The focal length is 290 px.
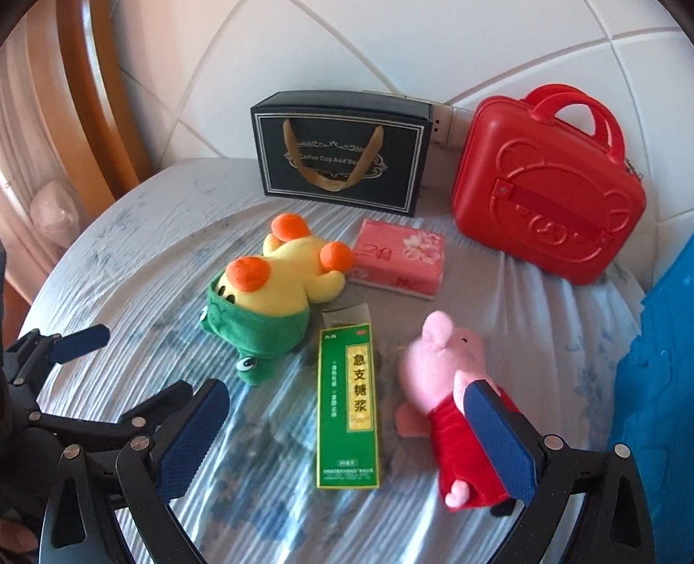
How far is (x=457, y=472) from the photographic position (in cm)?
18.4

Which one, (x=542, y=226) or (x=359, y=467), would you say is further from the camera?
(x=542, y=226)

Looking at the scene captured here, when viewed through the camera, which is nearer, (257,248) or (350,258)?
(350,258)

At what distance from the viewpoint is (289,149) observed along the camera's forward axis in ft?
1.335

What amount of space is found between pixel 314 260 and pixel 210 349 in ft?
0.574

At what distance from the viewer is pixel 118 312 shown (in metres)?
0.352

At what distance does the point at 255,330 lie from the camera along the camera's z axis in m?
0.261

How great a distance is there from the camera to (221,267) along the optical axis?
40.5 centimetres

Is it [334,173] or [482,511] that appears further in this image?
[334,173]

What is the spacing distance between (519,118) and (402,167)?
7.58 inches

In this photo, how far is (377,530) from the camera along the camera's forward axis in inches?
7.96

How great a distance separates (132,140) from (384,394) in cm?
83.9

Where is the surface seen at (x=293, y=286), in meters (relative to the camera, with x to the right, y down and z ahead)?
(-0.055, 0.005, 0.291)

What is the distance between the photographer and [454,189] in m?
0.429

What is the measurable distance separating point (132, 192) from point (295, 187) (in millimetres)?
479

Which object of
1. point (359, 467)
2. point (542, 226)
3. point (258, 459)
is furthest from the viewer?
point (542, 226)

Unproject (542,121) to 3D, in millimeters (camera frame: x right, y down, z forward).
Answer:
(246, -209, 258)

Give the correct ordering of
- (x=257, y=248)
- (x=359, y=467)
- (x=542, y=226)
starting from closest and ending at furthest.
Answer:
(x=359, y=467), (x=542, y=226), (x=257, y=248)

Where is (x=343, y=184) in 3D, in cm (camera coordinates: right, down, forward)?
(-0.6, -15.5, 43.8)

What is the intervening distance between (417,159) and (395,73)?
17.9 centimetres

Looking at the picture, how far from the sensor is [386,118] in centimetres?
34.7

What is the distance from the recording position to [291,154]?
413 mm

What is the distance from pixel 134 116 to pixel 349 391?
0.890 metres
